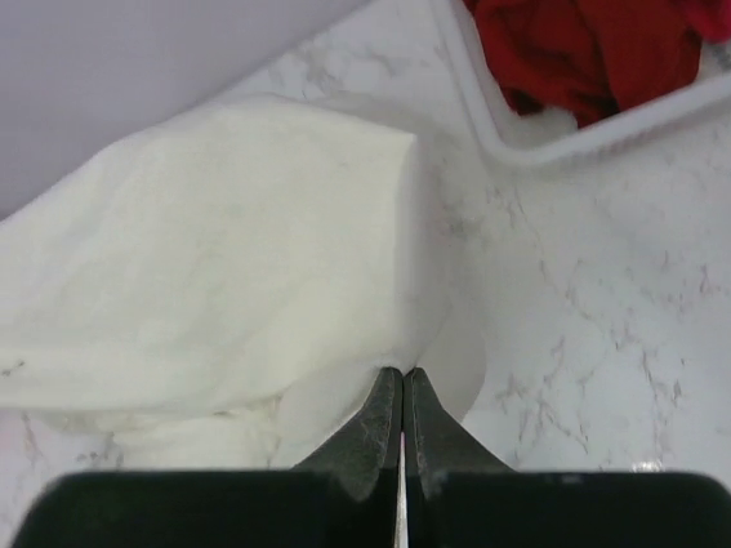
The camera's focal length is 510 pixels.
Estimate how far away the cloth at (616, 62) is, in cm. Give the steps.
True size: about 16.0 cm
Endpoints: (487, 62), (698, 62)
Size in the image = 698 - 487 = 211 px
Distance = focal length * true size / size in the image = 510 * 16.0 / 211 = 38.7 cm
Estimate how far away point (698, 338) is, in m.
0.38
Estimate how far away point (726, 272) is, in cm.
38.8
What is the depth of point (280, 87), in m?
0.61
